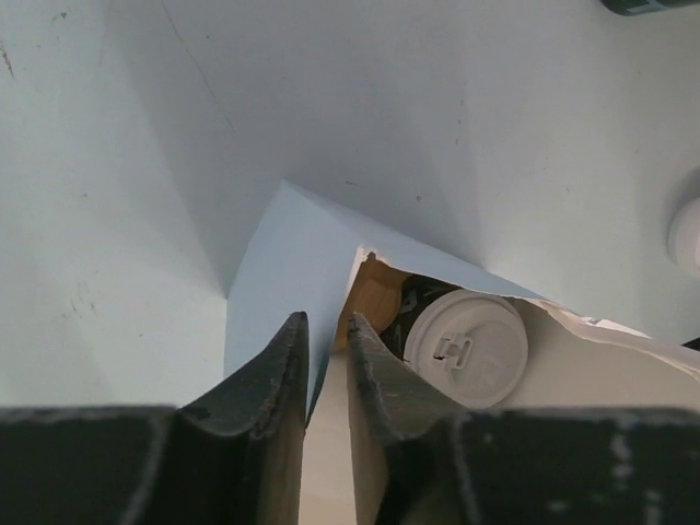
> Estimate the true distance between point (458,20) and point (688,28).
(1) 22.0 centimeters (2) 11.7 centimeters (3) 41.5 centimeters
(1) 22.0 centimeters
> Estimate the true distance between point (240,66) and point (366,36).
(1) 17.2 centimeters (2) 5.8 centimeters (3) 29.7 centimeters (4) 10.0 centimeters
(4) 10.0 centimeters
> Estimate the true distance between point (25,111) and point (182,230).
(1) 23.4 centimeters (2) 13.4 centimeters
(2) 13.4 centimeters
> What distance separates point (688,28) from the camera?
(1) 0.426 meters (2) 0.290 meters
(1) 0.426 meters
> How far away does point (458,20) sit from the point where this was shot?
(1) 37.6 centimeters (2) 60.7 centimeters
(1) 37.6 centimeters
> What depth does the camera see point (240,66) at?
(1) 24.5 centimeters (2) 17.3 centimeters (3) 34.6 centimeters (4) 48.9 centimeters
(3) 34.6 centimeters
